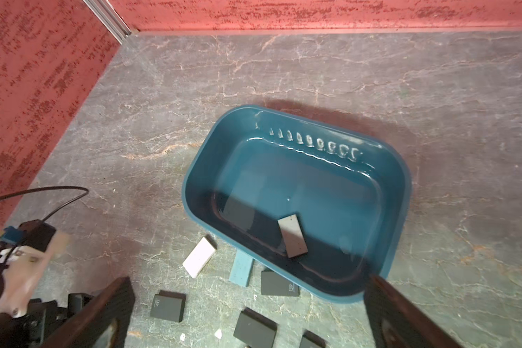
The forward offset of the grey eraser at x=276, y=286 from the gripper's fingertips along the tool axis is 12 cm.
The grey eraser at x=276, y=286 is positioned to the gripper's right.
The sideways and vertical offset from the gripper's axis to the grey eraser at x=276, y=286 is 3 cm to the right and 16 cm down.
